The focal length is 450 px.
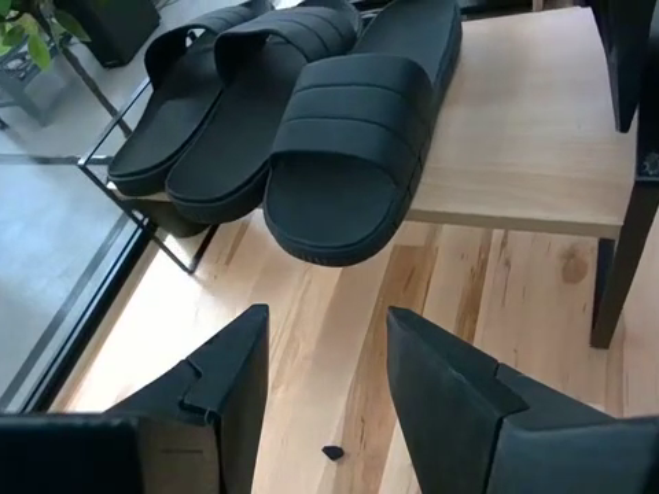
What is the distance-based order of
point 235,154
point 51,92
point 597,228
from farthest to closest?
point 51,92, point 235,154, point 597,228

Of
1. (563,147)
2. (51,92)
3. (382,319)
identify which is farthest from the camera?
(51,92)

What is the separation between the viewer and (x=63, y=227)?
2130 mm

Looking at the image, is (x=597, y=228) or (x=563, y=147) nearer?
(x=597, y=228)

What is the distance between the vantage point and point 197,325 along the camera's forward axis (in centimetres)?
46.0

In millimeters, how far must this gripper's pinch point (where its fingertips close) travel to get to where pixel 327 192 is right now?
156

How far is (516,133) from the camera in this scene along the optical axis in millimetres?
276

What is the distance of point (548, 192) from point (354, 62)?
0.130m

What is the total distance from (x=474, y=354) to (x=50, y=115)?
12.030 feet

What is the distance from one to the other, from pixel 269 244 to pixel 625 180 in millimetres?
340

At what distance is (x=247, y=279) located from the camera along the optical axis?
0.476m

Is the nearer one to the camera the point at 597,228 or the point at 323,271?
the point at 597,228

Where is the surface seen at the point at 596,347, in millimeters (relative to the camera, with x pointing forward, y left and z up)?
(335, -192, -73)

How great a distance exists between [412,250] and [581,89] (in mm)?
196

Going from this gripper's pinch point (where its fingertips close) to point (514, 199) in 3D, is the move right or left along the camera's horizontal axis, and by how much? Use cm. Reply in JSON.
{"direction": "right", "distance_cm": 9.8}

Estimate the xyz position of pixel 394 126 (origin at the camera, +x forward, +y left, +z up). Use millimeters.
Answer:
(245, -35, 65)

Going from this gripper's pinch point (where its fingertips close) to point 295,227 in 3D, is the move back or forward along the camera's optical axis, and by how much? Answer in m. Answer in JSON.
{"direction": "forward", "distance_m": 0.141}

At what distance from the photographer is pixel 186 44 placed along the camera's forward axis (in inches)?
16.46

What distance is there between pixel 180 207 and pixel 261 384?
9.38 inches

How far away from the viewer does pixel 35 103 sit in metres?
3.184

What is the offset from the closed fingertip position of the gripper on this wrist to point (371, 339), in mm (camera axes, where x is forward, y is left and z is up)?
(282, -34, -61)

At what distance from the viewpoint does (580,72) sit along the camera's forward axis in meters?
0.289

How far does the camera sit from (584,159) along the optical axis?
9.87 inches

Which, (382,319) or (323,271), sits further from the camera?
(323,271)

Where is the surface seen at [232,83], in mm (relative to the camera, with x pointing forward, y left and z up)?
(373, 83, 140)

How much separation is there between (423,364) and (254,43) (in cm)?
37.0

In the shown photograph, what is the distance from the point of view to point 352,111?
251mm
